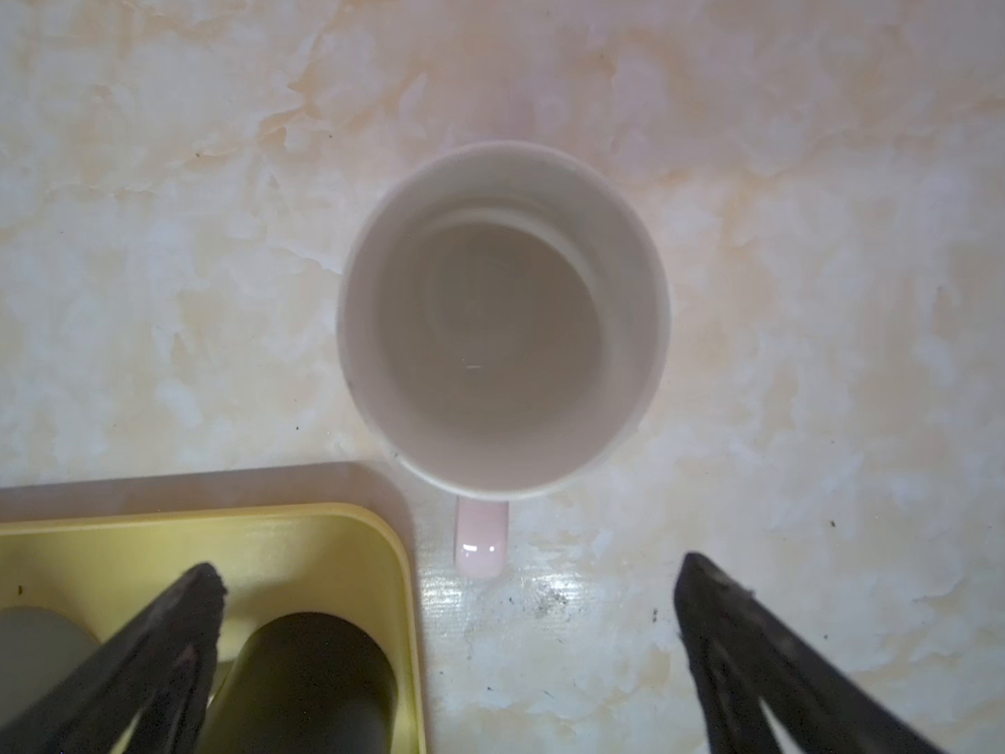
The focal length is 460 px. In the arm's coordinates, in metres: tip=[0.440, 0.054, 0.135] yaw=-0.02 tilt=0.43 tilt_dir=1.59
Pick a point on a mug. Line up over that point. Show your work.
Mug: pixel (504, 311)
Spot straight below the gripper: (457, 431)
Gap right in the image: about 0.021 m
Gap up in the image: about 0.052 m
Image right, in the arm's axes = (cos(yaw), sin(yaw)) = (cos(-0.02), sin(-0.02)) = (1.000, -0.020)
Image up, in the arm's axes = (-sin(yaw), cos(yaw)) = (0.020, 1.000)
Move = gap right * image right + gap up * image up = 0.021 * (1.000, -0.020) + 0.052 * (0.020, 1.000) = (0.022, 0.052) m
Target = tip + move = (0.440, 0.054) + (0.022, 0.052) = (0.462, 0.106) m
Length of the move = sqrt(0.022^2 + 0.052^2) = 0.056 m
Lined up before the move (within 0.02 m)? 0.056 >= 0.02, so no
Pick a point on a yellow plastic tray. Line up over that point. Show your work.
Yellow plastic tray: pixel (315, 556)
Spot straight below the gripper: (457, 431)
Gap right in the image: about -0.067 m
Gap up in the image: about -0.055 m
Image right, in the arm's axes = (cos(yaw), sin(yaw)) = (cos(-0.02), sin(-0.02)) = (1.000, -0.020)
Image up, in the arm's axes = (-sin(yaw), cos(yaw)) = (0.020, 1.000)
Move = gap right * image right + gap up * image up = -0.067 * (1.000, -0.020) + (-0.055) * (0.020, 1.000) = (-0.068, -0.054) m
Target = tip + move = (0.440, 0.054) + (-0.068, -0.054) = (0.372, 0.000) m
Length of the move = sqrt((-0.068)^2 + (-0.054)^2) = 0.087 m
Lined up before the move (within 0.02 m)? 0.087 >= 0.02, so no
